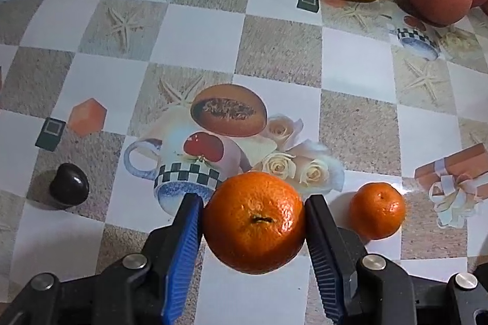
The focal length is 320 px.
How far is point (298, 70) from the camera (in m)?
0.241
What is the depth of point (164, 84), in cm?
22.6
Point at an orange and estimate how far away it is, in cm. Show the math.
Position in the image: (254, 214)
Edges: (212, 196), (299, 250)
Apparent span = sqrt((299 - 212)^2 + (250 - 196)^2) = 102 px
True span: about 3.6 cm
Distance from the camera = focal length * true span / apparent span = 320 * 3.6 / 102 = 11.3 cm
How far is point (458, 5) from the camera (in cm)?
25.4
